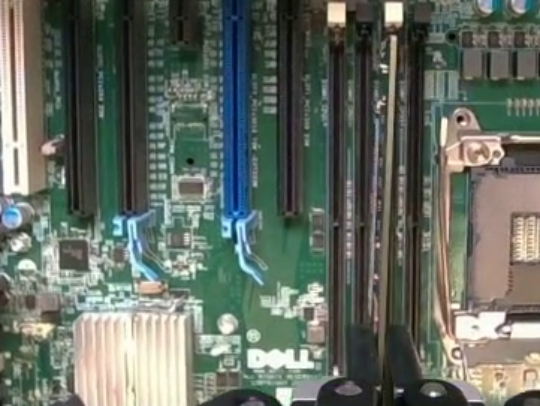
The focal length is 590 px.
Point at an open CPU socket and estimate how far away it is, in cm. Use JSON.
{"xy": [537, 237], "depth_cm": 23.6}
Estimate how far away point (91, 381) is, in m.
0.232
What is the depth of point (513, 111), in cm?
23.3
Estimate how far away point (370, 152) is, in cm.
23.3
